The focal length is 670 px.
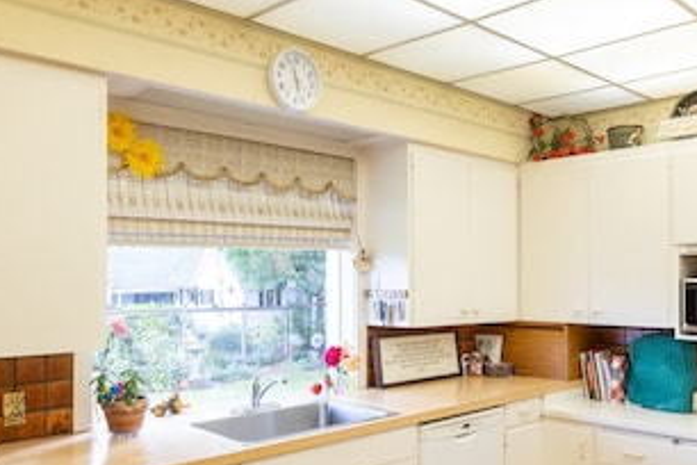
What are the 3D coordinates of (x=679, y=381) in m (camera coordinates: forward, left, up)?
(3.31, -1.67, -0.76)

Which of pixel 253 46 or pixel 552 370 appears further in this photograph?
pixel 552 370

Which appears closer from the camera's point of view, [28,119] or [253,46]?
[28,119]

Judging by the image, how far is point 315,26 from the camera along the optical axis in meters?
2.73

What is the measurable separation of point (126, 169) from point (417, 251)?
57.8 inches

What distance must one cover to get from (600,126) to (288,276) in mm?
2086

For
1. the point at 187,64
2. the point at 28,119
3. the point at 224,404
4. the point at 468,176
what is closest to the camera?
the point at 28,119

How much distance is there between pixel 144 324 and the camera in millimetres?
2836

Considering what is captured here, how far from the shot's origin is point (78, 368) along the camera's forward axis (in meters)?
2.42

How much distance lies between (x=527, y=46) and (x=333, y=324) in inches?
65.5

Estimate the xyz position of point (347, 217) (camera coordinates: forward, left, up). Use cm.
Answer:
(353, 0, 7)

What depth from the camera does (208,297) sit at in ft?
10.1

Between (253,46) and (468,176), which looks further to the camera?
(468,176)

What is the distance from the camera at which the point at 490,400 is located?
124 inches

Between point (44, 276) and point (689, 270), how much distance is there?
2.98 metres

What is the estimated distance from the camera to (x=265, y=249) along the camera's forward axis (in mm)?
3251

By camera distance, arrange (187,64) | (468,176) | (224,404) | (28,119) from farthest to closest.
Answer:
(468,176) > (224,404) > (187,64) > (28,119)

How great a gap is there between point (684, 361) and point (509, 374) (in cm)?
96

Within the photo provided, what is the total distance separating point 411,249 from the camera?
11.0ft

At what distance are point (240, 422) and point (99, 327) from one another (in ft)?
3.02

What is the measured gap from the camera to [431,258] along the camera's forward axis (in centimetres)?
345

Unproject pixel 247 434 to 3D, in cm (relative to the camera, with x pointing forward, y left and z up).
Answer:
(286, 44, -88)

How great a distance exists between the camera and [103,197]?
223cm
